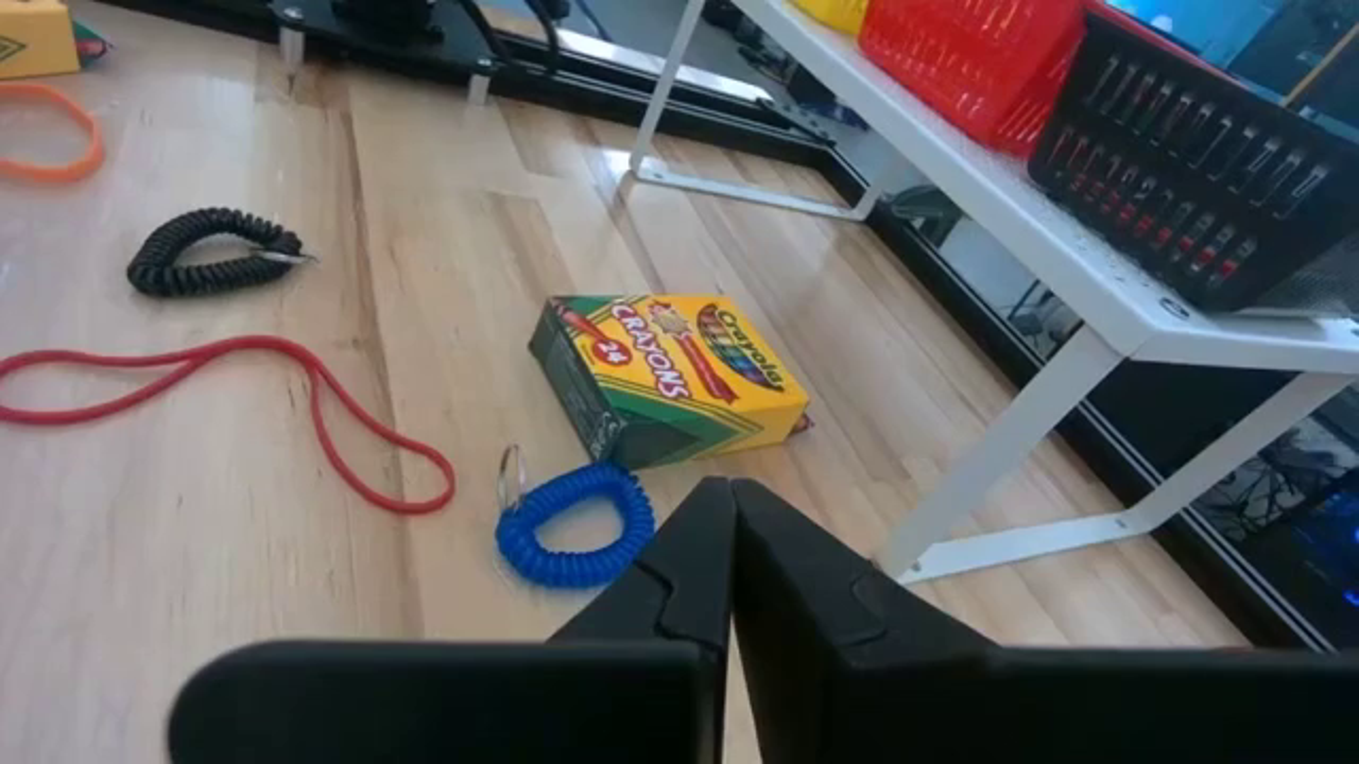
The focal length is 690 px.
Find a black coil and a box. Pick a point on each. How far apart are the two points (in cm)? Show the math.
Black coil: pixel (162, 279), depth ≈ 23.5 cm
Box: pixel (676, 389), depth ≈ 26.5 cm
Gap in the image plane ≈ 18.1 cm
Depth gap = 26.5 - 23.5 = 3.0 cm
Distance = √(gap in the image plane² + depth gap²) = √(18.1² + 3.0²) = 18.3 cm
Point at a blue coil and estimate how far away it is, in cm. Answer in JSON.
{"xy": [555, 569], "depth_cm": 21.2}
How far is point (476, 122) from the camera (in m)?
0.427
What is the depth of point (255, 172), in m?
0.305
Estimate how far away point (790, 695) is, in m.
0.071
